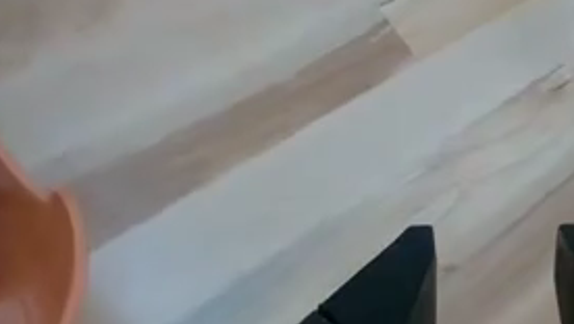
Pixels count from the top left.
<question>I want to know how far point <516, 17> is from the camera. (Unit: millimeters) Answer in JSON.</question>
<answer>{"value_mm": 378}</answer>
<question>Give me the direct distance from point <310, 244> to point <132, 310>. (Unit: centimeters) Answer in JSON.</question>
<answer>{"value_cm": 7.8}</answer>
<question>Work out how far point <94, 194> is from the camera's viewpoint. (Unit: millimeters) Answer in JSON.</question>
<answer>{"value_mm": 311}</answer>
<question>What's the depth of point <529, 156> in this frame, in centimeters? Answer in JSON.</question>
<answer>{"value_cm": 34.4}</answer>
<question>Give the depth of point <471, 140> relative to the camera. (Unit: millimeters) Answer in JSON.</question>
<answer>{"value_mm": 343}</answer>
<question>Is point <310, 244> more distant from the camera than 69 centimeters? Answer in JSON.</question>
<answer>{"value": false}</answer>
